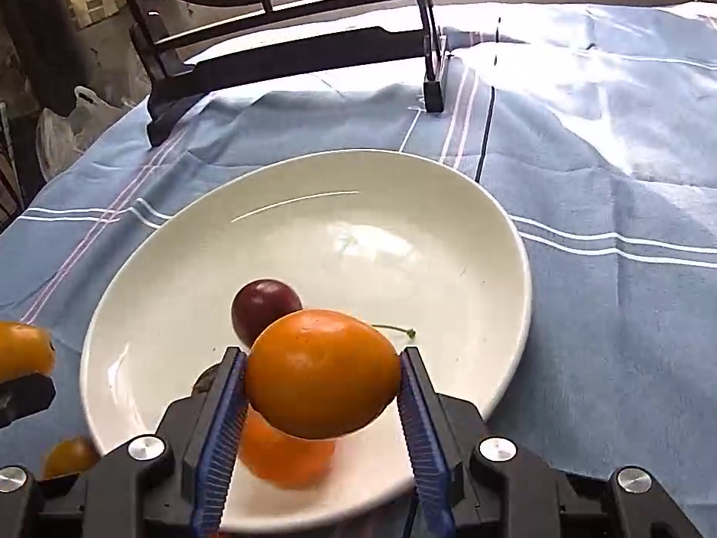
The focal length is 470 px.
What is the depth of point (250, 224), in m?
0.338
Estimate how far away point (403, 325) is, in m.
0.244
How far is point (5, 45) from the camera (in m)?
1.324
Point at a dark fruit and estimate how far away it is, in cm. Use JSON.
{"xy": [259, 302], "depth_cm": 23.9}
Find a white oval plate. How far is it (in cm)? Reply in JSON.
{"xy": [374, 236], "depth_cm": 29.8}
